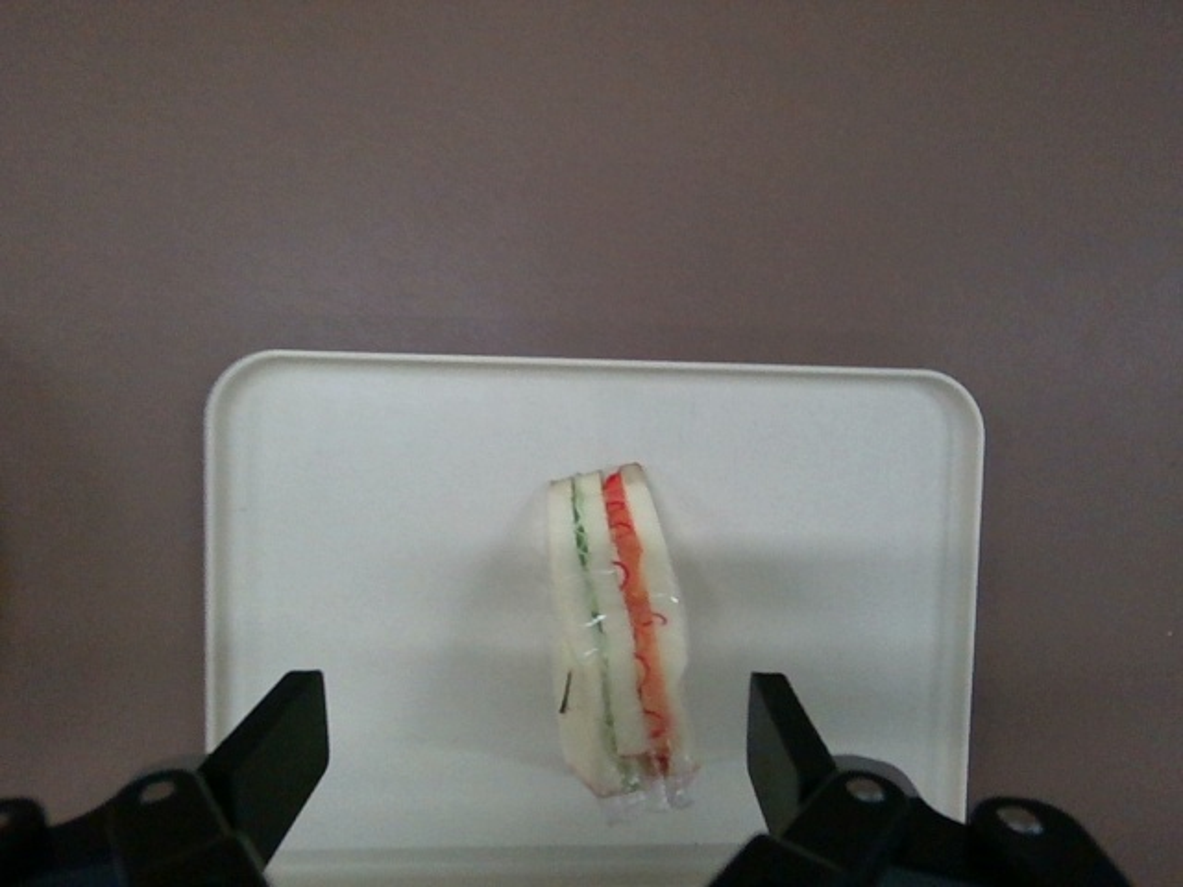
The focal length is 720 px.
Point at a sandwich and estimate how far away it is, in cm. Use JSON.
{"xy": [618, 631], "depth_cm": 30.7}
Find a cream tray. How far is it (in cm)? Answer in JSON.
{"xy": [370, 520], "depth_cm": 35.0}
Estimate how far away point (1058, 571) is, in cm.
37.3
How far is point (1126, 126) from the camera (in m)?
0.368
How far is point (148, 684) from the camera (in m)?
0.348
